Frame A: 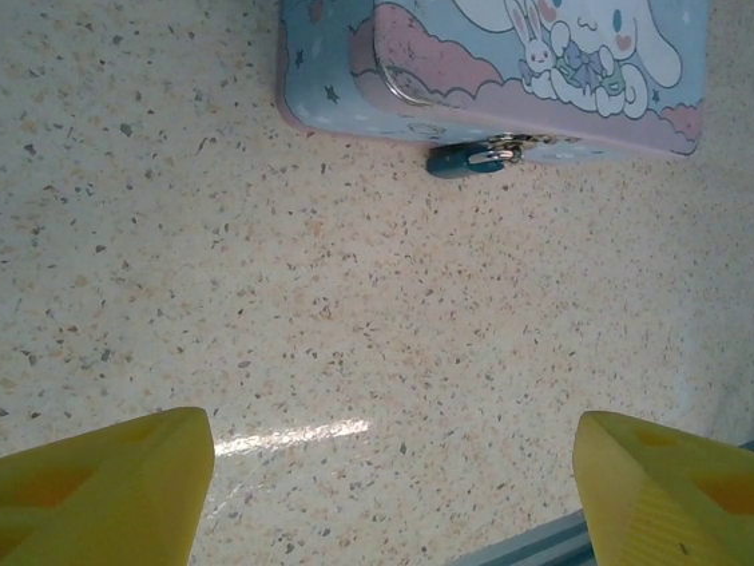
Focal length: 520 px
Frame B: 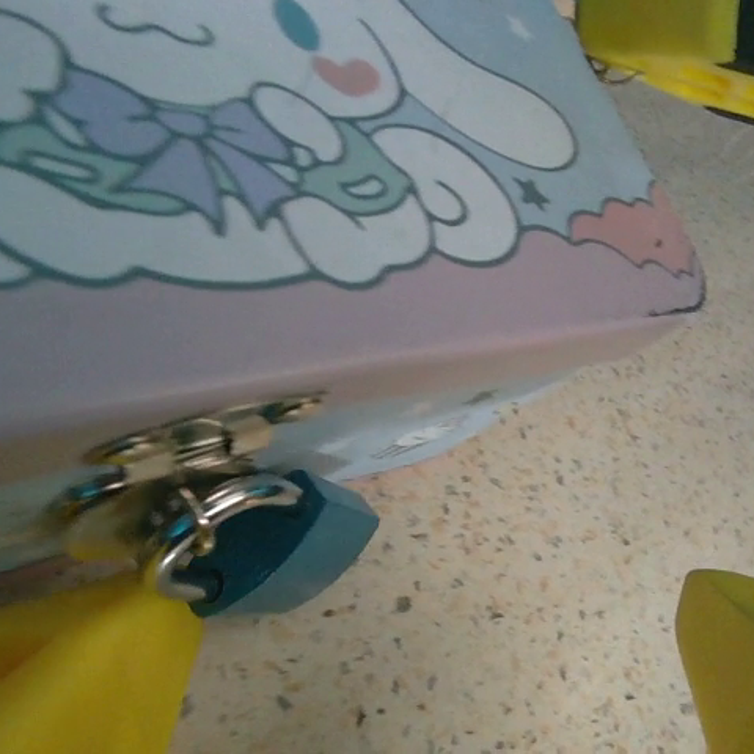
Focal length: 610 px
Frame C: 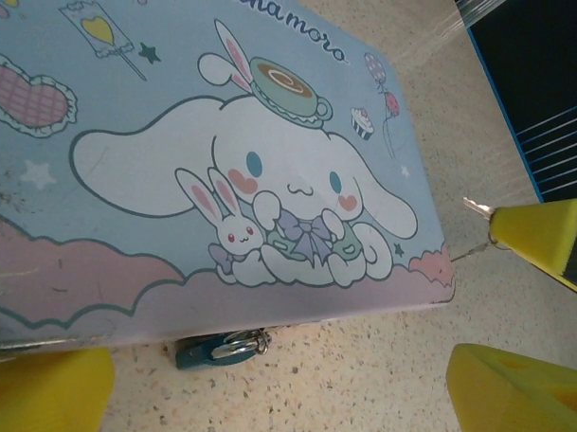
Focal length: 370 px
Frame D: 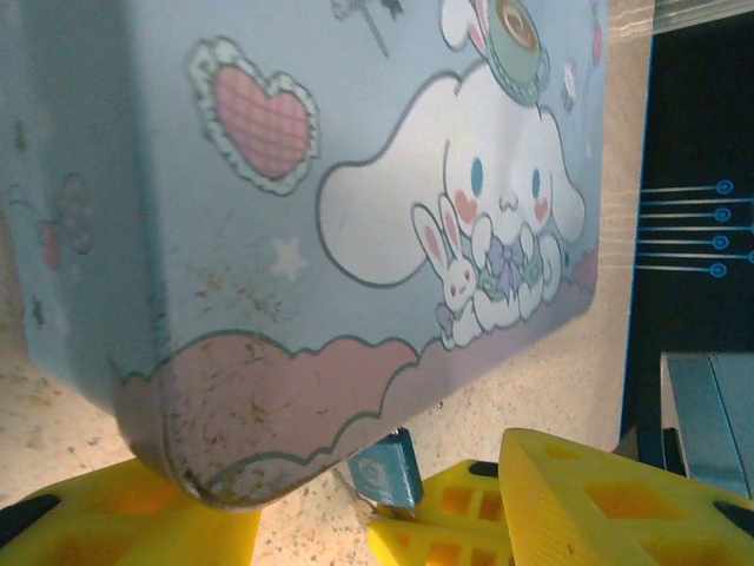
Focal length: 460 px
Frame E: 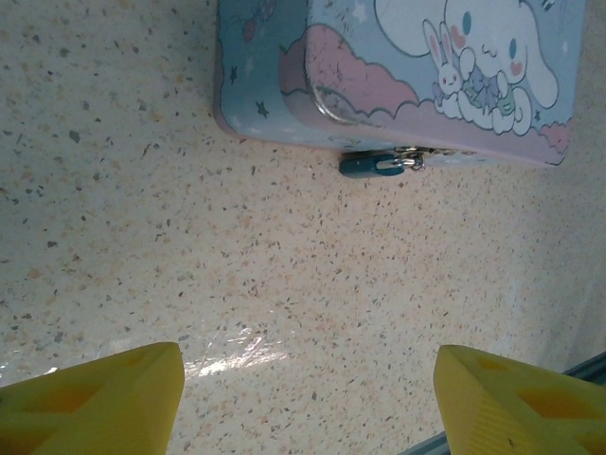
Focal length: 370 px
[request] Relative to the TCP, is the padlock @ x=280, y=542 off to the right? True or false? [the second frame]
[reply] False
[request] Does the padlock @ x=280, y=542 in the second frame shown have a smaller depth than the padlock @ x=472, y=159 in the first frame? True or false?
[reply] True
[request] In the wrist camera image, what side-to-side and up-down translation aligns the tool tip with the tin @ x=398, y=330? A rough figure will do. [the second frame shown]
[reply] Left 4mm, then up 50mm
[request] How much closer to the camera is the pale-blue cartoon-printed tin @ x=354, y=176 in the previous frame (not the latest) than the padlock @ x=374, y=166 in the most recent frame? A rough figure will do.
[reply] 113mm
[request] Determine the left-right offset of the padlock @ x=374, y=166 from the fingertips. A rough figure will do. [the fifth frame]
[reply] Right 32mm
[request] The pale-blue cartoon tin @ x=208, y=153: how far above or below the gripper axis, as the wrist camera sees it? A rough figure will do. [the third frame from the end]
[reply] Up 45mm
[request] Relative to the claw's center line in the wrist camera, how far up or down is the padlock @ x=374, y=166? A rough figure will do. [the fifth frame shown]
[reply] Up 16mm
